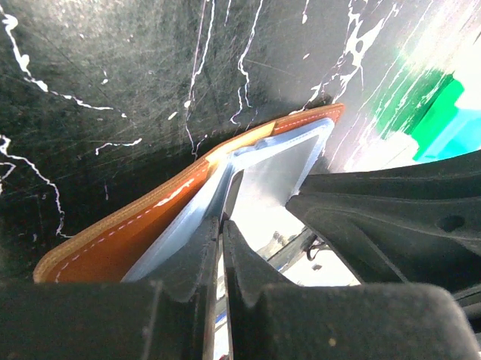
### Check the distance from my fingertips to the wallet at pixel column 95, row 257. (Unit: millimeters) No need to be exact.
69 millimeters

